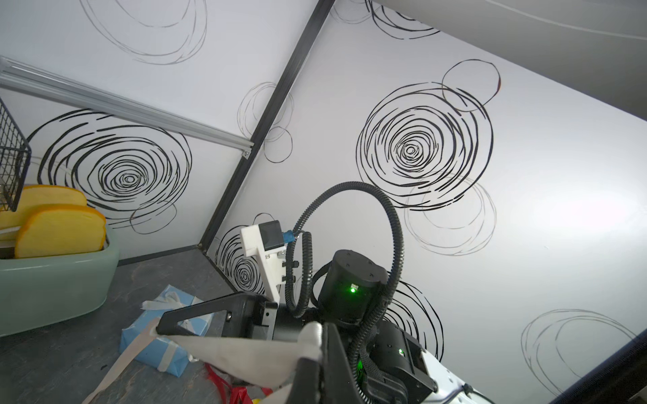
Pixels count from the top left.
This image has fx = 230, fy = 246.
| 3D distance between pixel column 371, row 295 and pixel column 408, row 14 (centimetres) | 68.9 |
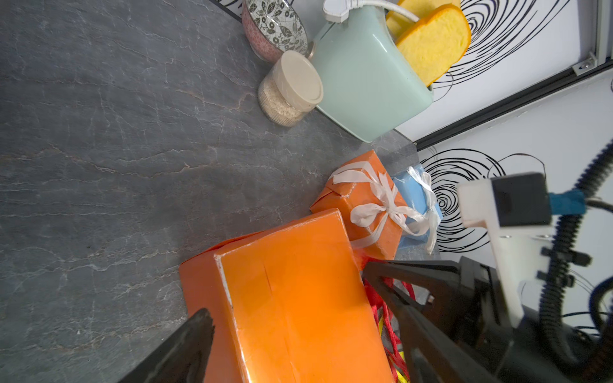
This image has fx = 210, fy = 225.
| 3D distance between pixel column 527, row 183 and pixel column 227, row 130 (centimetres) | 30.1 |
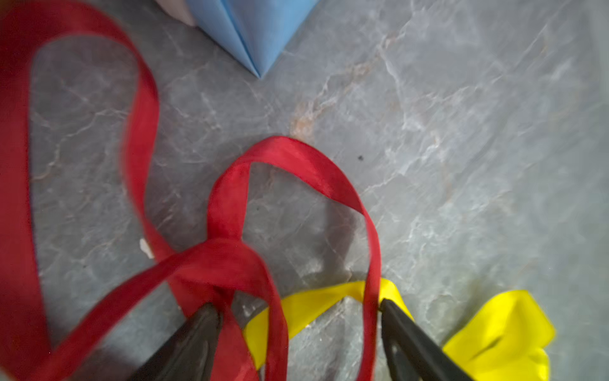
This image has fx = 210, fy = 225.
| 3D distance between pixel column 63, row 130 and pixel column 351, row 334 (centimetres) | 15.6 |
